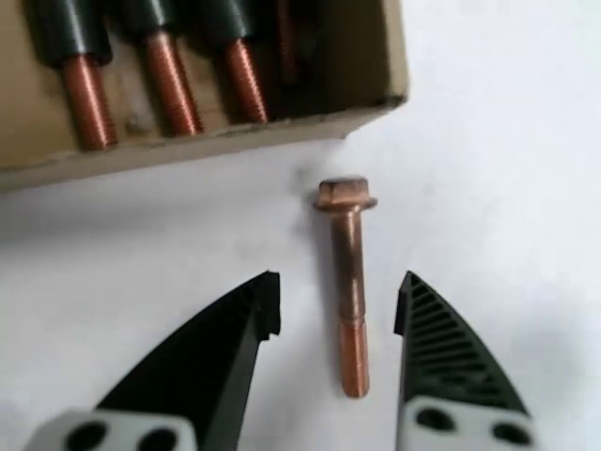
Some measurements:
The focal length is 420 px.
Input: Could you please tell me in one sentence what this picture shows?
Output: A copper-coloured bolt lies on a white surface between two black gripper fingers, with a cardboard box of similar threaded parts behind it.
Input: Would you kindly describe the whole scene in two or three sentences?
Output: A single copper-coloured bolt with a flanged hex head rests on a plain white surface, with a black gripper finger on either side of it. At the upper left is part of an open cardboard box holding copper-coloured threaded parts, several with black sleeves.
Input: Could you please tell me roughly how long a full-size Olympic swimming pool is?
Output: 50 metres
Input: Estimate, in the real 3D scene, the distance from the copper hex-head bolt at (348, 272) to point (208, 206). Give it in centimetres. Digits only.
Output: 5.4
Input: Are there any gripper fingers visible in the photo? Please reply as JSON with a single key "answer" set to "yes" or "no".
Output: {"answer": "yes"}
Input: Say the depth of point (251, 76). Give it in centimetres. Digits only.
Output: 13.6
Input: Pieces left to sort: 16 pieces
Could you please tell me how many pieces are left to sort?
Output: 16 pieces
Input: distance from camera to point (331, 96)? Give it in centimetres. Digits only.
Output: 13.6
